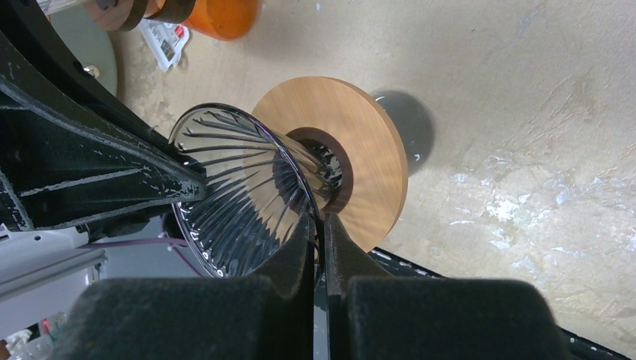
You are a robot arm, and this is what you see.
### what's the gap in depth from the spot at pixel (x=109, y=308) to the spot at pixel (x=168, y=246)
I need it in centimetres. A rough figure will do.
54cm

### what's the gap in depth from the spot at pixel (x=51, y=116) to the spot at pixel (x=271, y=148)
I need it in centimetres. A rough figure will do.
5cm

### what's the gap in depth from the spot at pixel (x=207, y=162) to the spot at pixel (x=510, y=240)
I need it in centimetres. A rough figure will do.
11cm

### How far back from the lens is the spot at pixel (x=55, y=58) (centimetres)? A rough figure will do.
14cm

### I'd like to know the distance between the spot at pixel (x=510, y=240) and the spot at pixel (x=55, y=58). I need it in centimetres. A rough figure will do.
34cm

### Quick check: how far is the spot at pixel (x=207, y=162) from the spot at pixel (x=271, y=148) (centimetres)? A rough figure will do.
4cm

